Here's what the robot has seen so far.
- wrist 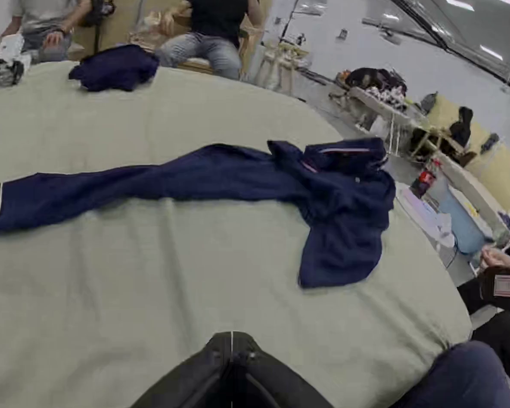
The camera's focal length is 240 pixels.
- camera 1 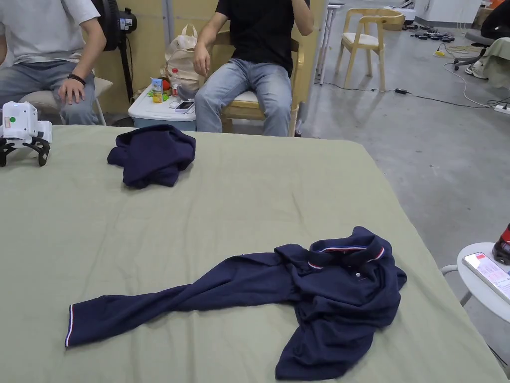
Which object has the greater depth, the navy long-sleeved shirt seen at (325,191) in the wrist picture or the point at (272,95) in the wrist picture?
It's the point at (272,95) in the wrist picture.
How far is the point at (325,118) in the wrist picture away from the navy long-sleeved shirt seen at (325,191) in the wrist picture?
Best guess: 303.2 centimetres.
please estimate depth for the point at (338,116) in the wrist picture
Somewhere near 346.8 centimetres.
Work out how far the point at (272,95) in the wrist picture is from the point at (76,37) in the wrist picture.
Straight line: 155.6 centimetres.
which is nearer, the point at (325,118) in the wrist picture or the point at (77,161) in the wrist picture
Pretty sure it's the point at (77,161) in the wrist picture.
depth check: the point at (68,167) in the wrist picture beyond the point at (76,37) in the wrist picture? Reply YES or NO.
NO
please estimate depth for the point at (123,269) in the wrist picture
It's about 22.8 centimetres away.
